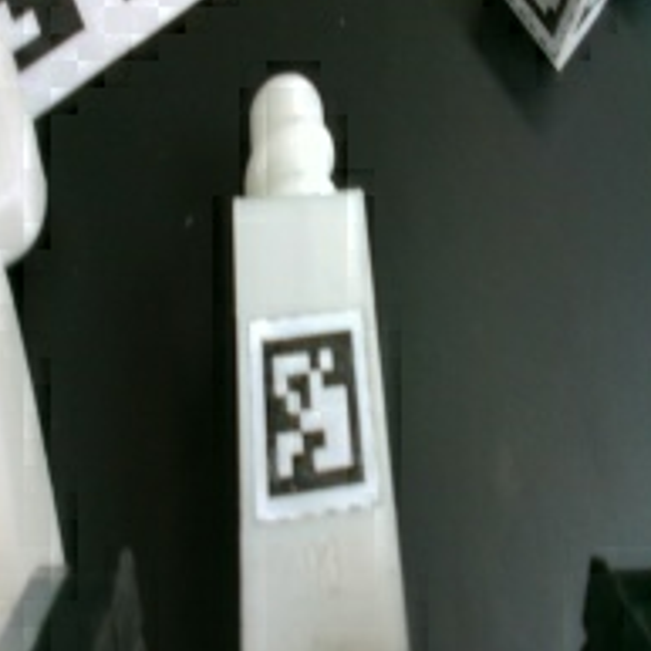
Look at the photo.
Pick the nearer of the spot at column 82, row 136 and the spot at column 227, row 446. spot at column 227, row 446
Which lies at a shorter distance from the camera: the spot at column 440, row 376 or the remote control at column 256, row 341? Not in this picture
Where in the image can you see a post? column 308, row 392
